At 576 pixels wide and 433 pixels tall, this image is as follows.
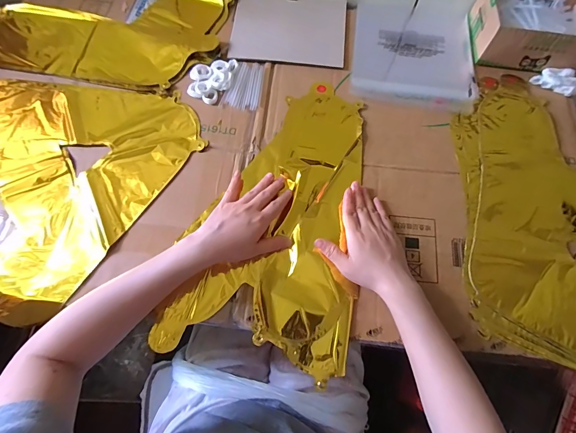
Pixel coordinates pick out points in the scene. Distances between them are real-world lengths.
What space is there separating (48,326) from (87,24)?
52.3 centimetres

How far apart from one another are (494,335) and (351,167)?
0.947ft

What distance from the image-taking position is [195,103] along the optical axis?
20.58 inches

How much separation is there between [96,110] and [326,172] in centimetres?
37.5

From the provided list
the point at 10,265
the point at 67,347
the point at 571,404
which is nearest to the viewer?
the point at 67,347

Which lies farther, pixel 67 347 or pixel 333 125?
pixel 333 125

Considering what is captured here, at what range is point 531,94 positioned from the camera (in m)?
0.539

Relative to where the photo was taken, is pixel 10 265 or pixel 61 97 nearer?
pixel 10 265

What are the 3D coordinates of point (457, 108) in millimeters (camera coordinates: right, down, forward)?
(276, -174, 526)

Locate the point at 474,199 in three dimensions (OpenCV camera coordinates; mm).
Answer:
(271, -25, 470)

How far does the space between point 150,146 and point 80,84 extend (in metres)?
0.182

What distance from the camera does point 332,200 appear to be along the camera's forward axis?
0.463m

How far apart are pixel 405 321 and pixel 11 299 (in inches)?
20.14

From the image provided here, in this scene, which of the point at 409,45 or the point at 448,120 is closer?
the point at 448,120

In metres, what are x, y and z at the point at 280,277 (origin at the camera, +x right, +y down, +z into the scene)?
(-0.010, 0.082, 0.432)

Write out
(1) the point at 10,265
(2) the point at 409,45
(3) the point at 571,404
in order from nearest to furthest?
(1) the point at 10,265 < (2) the point at 409,45 < (3) the point at 571,404

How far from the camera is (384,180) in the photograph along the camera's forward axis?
48.1 cm

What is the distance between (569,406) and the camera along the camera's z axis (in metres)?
0.774

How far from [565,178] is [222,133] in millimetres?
521

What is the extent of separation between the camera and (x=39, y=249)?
1.474 ft

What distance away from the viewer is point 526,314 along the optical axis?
1.381ft

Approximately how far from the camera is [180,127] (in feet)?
1.658

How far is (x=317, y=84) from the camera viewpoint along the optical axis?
54.0cm
